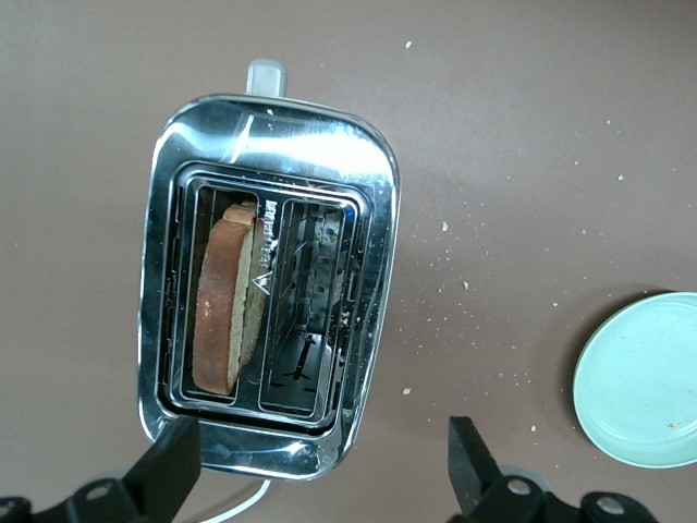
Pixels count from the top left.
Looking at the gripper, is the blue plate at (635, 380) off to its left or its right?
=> right
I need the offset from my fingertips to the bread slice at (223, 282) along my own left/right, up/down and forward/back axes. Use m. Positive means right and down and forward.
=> (-0.055, -0.049, 0.055)
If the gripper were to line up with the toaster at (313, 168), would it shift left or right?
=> left
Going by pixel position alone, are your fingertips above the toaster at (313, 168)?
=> no
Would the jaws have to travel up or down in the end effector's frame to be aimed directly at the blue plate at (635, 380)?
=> down
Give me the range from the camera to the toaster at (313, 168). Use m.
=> 0.243
